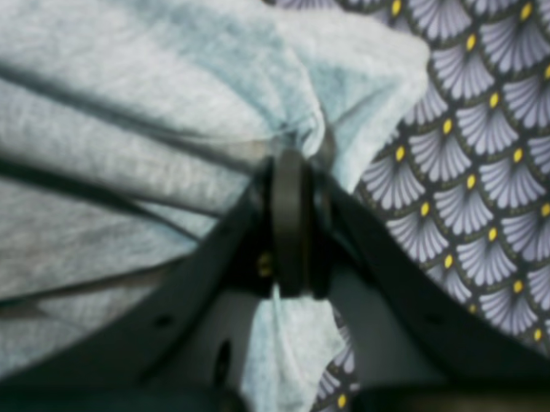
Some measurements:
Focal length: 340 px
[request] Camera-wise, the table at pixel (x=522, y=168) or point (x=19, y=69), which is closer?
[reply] Point (x=19, y=69).
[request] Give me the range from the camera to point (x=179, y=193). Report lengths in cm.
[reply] Roughly 12 centimetres.
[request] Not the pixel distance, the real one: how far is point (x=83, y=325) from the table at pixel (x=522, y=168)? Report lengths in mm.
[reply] Roughly 199 millimetres.
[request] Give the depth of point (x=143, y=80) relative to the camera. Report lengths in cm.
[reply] Roughly 12 centimetres.
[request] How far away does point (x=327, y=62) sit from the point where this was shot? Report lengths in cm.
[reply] Roughly 12 centimetres.
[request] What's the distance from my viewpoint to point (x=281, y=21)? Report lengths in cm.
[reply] Roughly 12 centimetres.
